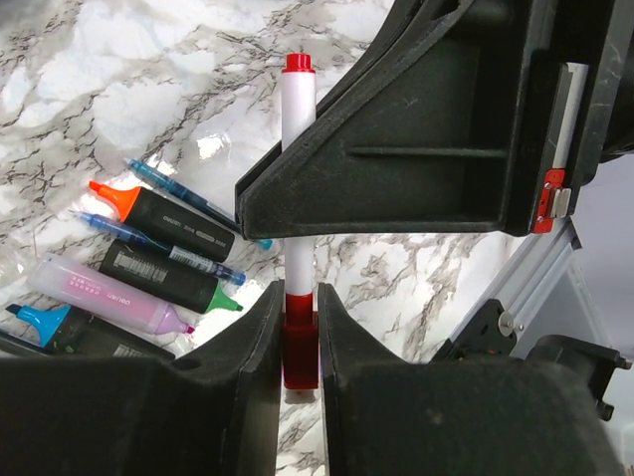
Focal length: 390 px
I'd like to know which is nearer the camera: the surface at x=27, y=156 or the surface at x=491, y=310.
surface at x=27, y=156

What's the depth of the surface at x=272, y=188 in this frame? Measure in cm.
10.8

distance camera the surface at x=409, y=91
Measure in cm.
11.3

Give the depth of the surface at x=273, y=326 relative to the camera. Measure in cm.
10.1

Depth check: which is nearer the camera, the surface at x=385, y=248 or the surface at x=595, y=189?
surface at x=385, y=248

